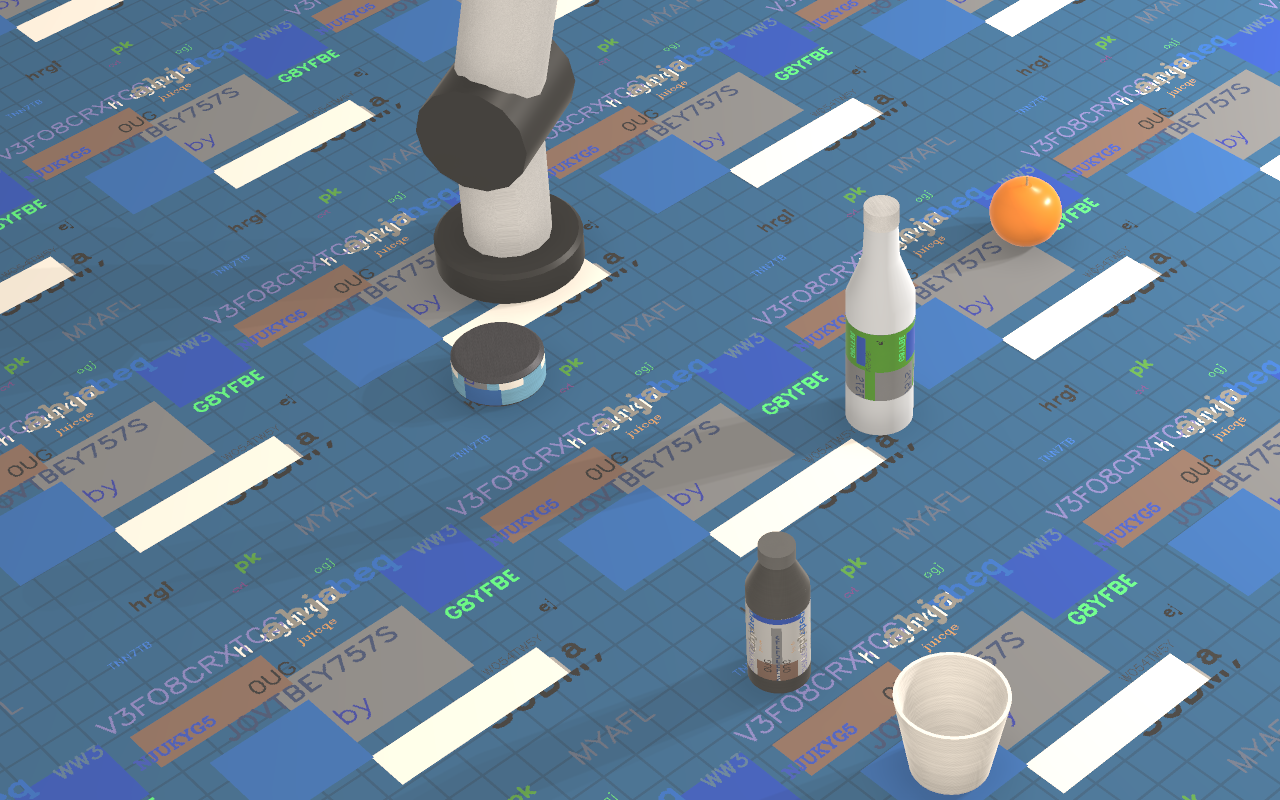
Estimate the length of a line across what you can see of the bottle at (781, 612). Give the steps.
Actual size: about 5.1 cm
Edge pixels: (745, 612), (810, 612)
Apparent size = 810 - 745 = 65 px
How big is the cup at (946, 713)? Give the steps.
Actual size: about 10.6 cm
Edge pixels: (923, 786), (965, 654)
Apparent size = sqrt((965 - 923)^2 + (786 - 654)^2) = 139 px
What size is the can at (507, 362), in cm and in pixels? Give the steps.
Actual size: about 8.3 cm
Edge pixels: (452, 369), (544, 358)
Apparent size = sqrt((544 - 452)^2 + (369 - 358)^2) = 93 px
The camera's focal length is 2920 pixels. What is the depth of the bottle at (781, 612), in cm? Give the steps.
Distance = focal length * actual size / apparent size = 2920 * 5.1 / 65 = 229.1 cm
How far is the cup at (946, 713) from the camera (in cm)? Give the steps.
Distance = focal length * actual size / apparent size = 2920 * 10.6 / 139 = 222.7 cm
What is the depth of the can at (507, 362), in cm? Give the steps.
Distance = focal length * actual size / apparent size = 2920 * 8.3 / 93 = 260.6 cm
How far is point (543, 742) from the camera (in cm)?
231.7
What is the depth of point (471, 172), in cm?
264.8
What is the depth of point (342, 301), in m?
2.747
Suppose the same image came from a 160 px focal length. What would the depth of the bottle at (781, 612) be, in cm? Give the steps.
Distance = focal length * actual size / apparent size = 160 * 5.1 / 65 = 12.6 cm
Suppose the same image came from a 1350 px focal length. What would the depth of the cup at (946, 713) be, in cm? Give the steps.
Distance = focal length * actual size / apparent size = 1350 * 10.6 / 139 = 102.9 cm
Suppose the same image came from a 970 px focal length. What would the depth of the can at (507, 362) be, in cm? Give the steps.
Distance = focal length * actual size / apparent size = 970 * 8.3 / 93 = 86.6 cm
